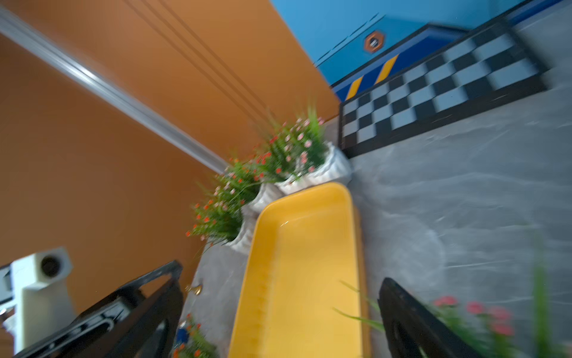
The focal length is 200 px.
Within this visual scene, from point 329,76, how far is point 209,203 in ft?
1.429

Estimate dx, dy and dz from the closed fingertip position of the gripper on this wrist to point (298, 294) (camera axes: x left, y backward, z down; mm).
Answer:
(-37, -306, 172)

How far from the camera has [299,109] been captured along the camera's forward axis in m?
0.641

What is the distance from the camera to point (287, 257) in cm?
46.7

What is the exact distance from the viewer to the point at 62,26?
1.882 ft

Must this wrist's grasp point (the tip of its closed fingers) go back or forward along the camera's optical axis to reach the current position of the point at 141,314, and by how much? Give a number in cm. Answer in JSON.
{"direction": "back", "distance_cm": 2.3}

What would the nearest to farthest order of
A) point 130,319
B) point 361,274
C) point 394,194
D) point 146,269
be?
point 130,319, point 361,274, point 394,194, point 146,269

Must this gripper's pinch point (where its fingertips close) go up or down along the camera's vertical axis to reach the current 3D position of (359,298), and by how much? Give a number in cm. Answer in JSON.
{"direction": "down", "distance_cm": 10.2}

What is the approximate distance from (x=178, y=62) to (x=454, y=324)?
0.779m

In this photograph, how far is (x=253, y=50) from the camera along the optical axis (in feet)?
1.715

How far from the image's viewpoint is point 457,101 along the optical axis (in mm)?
331

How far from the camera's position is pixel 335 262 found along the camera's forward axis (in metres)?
0.377

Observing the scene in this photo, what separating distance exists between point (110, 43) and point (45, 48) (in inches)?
8.77

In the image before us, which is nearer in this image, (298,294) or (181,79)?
(298,294)

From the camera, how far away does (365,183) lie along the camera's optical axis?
1.379 feet

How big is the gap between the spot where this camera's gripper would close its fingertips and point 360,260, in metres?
0.266

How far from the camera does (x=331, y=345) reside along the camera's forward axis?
31.6 centimetres

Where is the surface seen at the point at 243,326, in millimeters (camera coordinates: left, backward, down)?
(71, -391, 275)

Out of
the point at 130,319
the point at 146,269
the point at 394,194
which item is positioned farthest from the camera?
the point at 146,269

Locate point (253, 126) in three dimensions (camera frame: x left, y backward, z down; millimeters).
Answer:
(96, -737, -167)

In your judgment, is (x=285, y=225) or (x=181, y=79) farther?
(x=181, y=79)

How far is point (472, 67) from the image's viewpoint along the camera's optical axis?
34.0 cm

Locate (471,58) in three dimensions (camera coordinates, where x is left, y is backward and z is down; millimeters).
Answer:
(-336, -350, -189)

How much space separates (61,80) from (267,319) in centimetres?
90.4

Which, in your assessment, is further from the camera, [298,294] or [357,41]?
[357,41]

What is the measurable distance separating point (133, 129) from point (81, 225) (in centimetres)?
34.1

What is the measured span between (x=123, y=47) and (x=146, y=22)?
0.446 ft
